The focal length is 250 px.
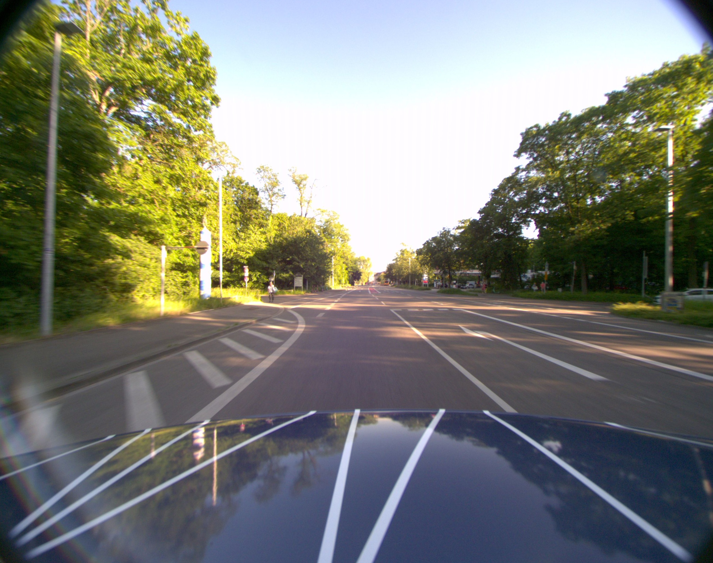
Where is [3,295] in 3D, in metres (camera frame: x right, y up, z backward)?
(-11.02, -0.36, -7.78)

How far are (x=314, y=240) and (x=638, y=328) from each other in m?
30.3

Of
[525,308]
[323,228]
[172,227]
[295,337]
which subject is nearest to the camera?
[295,337]

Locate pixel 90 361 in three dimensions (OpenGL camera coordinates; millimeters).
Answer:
(-5672, -1639, -5320)

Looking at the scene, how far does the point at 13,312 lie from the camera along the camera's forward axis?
7.91 meters

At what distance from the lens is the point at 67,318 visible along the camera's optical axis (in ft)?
27.9

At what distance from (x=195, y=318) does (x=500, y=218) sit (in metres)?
30.4

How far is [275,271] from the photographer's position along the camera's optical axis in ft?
105

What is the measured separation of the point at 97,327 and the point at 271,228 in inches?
1520

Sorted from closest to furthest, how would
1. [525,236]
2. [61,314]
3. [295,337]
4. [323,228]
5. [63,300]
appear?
[295,337]
[61,314]
[63,300]
[525,236]
[323,228]

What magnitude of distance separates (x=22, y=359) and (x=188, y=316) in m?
6.07

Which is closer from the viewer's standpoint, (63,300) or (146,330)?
(146,330)

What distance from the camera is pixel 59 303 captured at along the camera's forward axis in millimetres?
9090

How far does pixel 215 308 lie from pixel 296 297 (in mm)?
14039

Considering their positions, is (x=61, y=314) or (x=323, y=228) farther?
(x=323, y=228)

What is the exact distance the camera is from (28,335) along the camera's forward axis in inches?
278

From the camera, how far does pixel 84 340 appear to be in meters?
7.00

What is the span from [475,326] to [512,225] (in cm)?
3486

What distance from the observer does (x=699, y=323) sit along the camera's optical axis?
918cm

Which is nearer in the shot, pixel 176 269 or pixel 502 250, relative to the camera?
pixel 176 269

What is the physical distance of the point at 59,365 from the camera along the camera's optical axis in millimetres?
5089

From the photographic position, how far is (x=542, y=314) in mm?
13168

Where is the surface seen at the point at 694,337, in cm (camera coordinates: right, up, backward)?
(1084, -170, -805)
